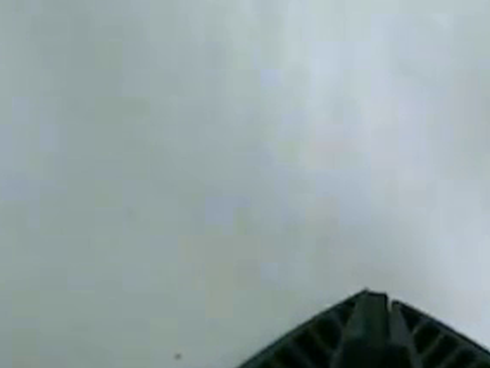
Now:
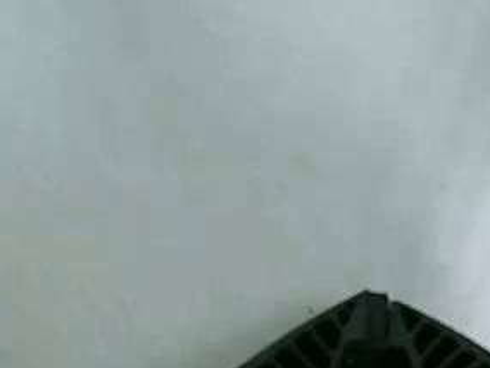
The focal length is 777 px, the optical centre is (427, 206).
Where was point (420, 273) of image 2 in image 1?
[268, 299]
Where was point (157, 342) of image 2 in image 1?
out of view
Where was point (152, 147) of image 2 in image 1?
out of view
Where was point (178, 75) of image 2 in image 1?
out of view
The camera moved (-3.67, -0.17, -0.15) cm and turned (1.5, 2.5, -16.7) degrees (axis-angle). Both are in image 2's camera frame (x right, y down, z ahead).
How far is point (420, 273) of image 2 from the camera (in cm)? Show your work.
Same point in image 1: (268, 299)
Lens distortion: small
With the camera's turn undone = (268, 299) rotated by (-1.5, -2.5, 16.7) degrees = (209, 265)
Shift in x = 209 - 420 = -211 px
Pixels from centre = 209 - 427 = -218 px
Depth = (focal length × move right - pixels from centre × move ahead) / shift = (777 × (-3.67) - (-218) × (-0.15)) / (-211) = (-2851.59 - 32.7) / (-211) = -2884.29 / (-211) = 13.7 cm
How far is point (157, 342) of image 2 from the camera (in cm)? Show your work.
Same point in image 1: out of view, so can't triangulate
Depth by eye ≈ 14.4 cm
